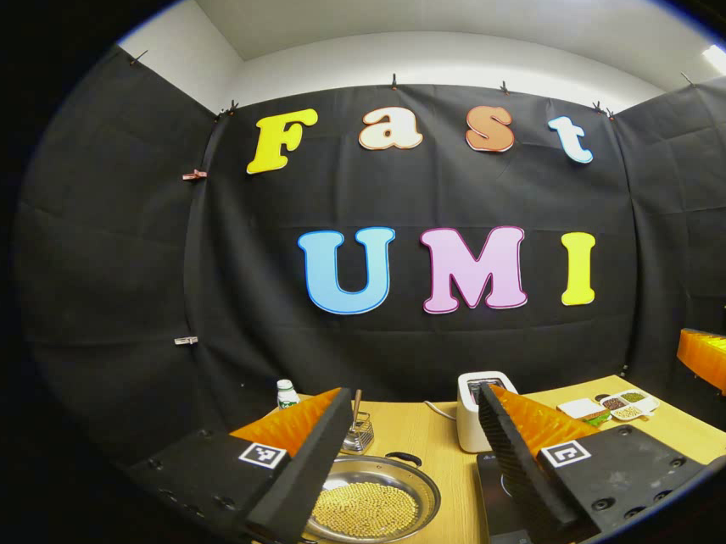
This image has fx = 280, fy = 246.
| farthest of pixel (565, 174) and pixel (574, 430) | pixel (565, 174) |
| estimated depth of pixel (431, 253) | 88.7 cm |
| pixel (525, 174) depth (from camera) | 82.2 cm |
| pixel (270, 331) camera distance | 95.7 cm |
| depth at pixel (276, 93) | 100.7 cm |
